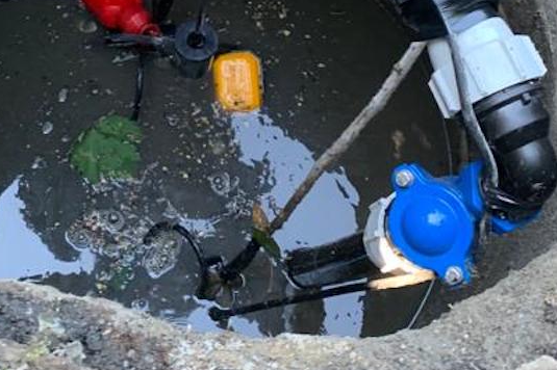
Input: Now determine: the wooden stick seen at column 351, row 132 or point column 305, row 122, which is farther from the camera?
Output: point column 305, row 122
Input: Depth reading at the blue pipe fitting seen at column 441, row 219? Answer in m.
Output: 1.19
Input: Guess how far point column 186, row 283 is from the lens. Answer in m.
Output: 1.49
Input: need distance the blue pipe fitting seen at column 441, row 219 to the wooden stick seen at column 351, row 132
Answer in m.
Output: 0.13
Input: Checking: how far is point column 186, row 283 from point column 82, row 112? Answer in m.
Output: 0.22
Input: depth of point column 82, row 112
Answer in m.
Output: 1.57
